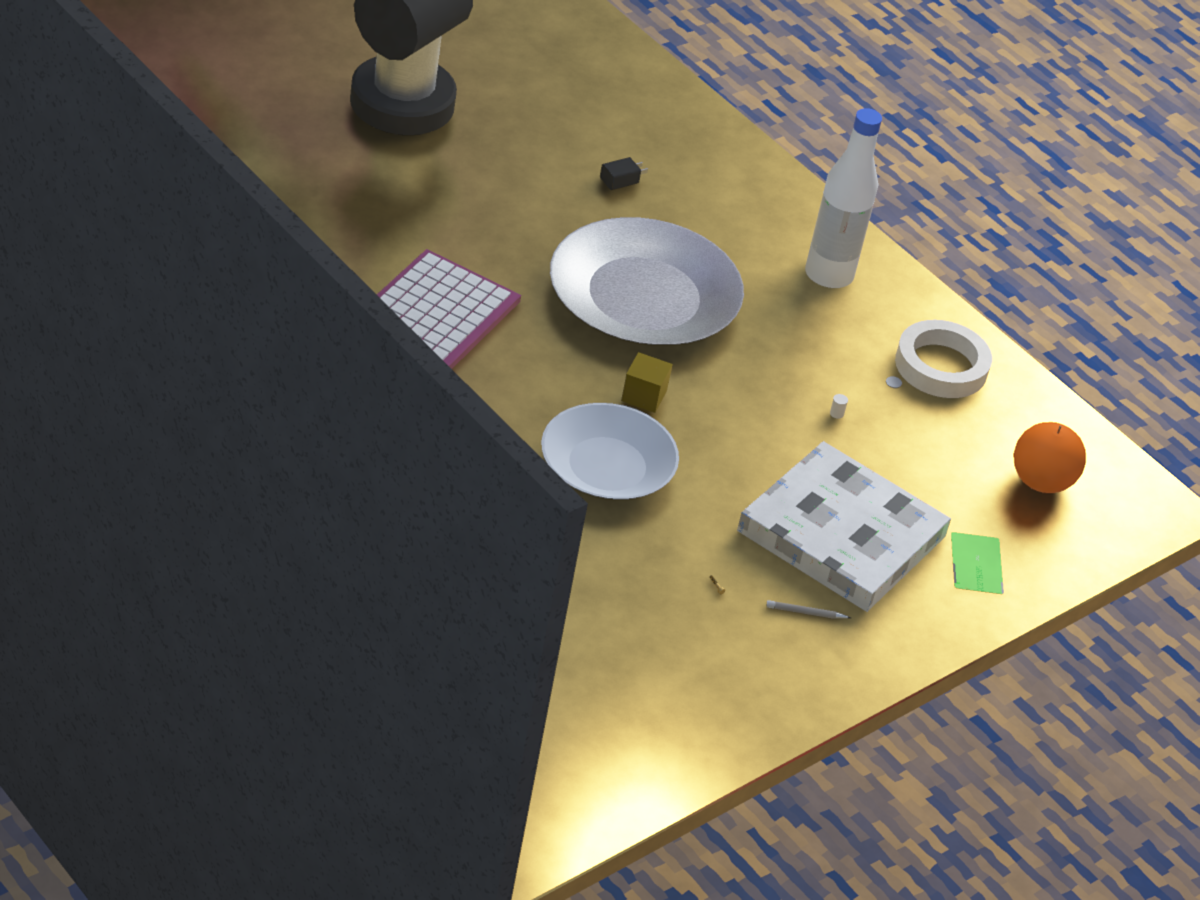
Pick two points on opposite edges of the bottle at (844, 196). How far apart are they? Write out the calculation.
Real size ≈ 5.8 cm
Opposite edges: (824, 191), (873, 204)
Size in pixels = √((873 - 824)² + (204 - 191)²) = 51 px
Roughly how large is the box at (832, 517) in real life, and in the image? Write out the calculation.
Real size ≈ 17.5 cm
Opposite edges: (776, 482), (912, 567)
Size in pixels = √((912 - 776)² + (567 - 482)²) = 160 px
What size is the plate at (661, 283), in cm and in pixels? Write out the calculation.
Real size ≈ 22.6 cm
Opposite edges: (551, 261), (742, 299)
Size in pixels = √((742 - 551)² + (299 - 261)²) = 195 px
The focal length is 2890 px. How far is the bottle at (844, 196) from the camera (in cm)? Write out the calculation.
Distance = focal length × real size / size in pixels = 2890 × 5.8 / 51 = 328.7 cm
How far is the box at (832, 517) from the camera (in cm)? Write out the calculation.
Distance = focal length × real size / size in pixels = 2890 × 17.5 / 160 = 316.1 cm
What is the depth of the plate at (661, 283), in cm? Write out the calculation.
Distance = focal length × real size / size in pixels = 2890 × 22.6 / 195 = 334.9 cm
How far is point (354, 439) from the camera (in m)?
2.527
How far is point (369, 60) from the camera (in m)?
3.563
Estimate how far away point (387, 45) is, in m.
3.446
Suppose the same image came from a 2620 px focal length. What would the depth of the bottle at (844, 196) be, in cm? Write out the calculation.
Distance = focal length × real size / size in pixels = 2620 × 5.8 / 51 = 298.0 cm
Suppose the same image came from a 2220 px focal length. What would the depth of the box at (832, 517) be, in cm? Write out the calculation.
Distance = focal length × real size / size in pixels = 2220 × 17.5 / 160 = 242.8 cm
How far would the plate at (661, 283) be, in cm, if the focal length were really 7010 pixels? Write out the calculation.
Distance = focal length × real size / size in pixels = 7010 × 22.6 / 195 = 812.4 cm
